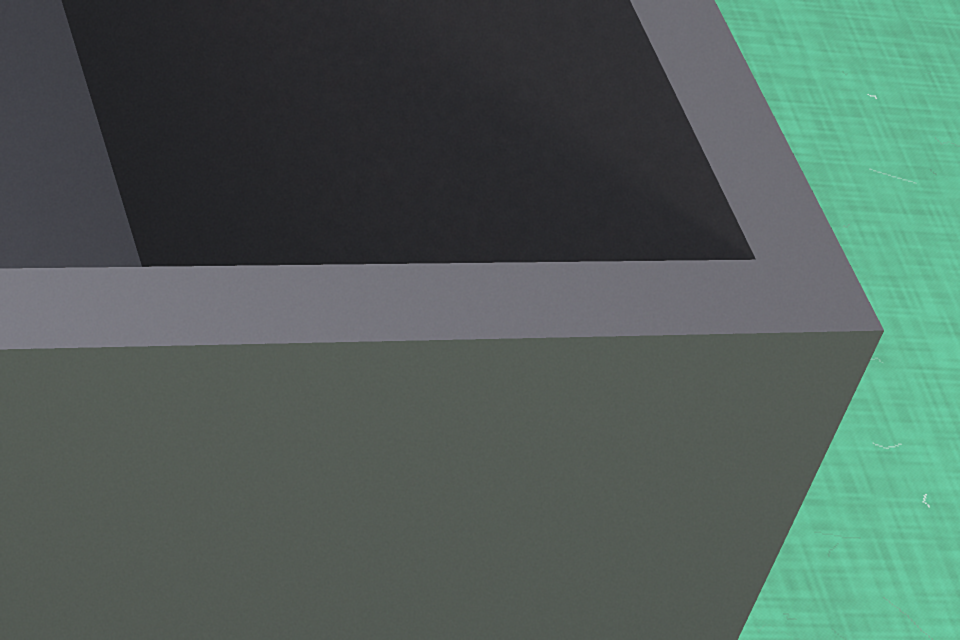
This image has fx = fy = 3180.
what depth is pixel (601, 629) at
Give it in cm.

36.8 cm

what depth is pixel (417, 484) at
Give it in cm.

33.9 cm

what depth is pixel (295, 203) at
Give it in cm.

49.0 cm

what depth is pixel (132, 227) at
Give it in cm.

57.4 cm

